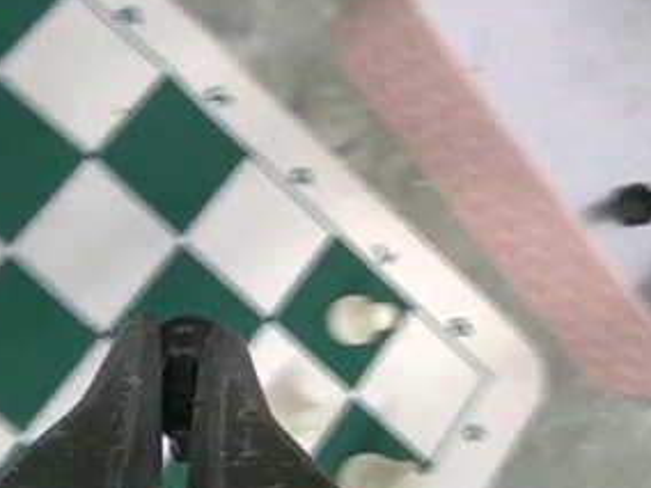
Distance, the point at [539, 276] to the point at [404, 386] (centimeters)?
approx. 5.8 centimetres

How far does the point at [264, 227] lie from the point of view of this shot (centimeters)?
approx. 31.1 centimetres

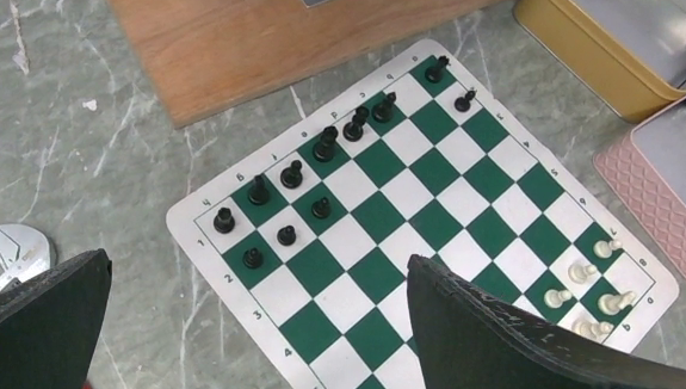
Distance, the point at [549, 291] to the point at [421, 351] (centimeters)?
approx. 36.8 centimetres

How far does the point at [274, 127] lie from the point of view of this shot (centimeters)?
approx. 47.0 centimetres

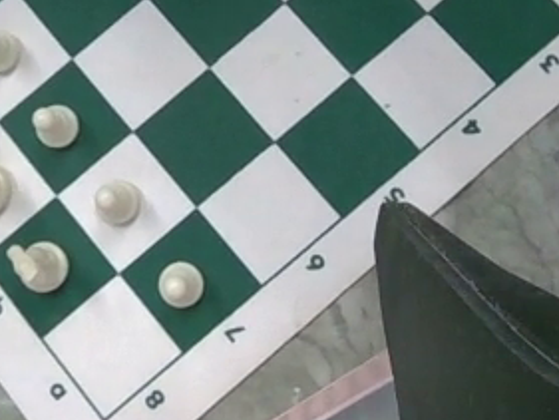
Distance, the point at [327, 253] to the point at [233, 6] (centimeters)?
approx. 9.7 centimetres

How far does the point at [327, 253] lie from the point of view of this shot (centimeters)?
approx. 31.4 centimetres

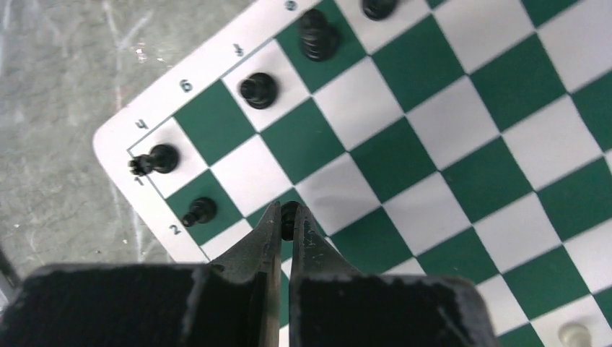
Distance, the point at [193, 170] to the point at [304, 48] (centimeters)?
approx. 9.7 centimetres

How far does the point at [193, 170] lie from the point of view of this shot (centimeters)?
approx. 18.8 centimetres

